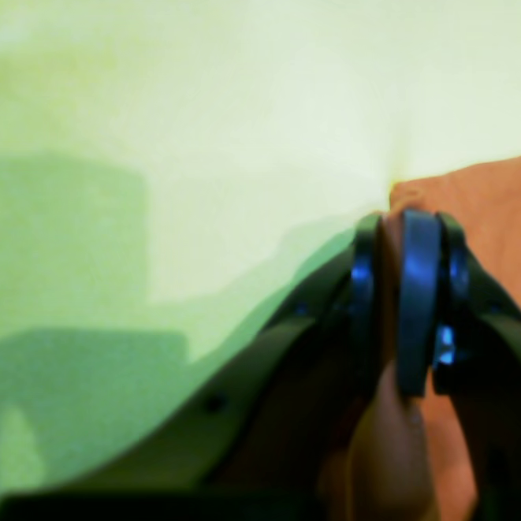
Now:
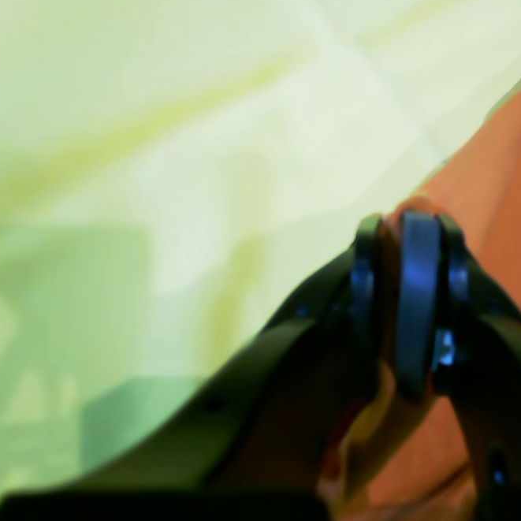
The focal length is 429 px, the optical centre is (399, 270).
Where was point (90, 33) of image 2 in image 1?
out of view
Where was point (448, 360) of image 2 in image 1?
on the gripper
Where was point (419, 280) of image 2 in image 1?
moved
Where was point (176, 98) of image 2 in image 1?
out of view
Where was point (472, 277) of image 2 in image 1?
on the gripper
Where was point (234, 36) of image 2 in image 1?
out of view
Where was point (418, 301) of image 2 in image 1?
moved
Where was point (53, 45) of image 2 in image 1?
out of view
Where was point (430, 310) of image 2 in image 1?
on the gripper
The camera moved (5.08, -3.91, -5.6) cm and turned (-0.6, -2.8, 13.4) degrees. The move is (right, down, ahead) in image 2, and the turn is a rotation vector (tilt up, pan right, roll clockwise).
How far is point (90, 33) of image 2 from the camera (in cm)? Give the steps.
Same point in image 1: out of view, so can't triangulate
Estimated depth ~ 17.4 cm
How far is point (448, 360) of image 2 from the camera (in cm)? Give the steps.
Same point in image 1: it moves with the camera, so can't triangulate
Estimated depth ~ 9.7 cm
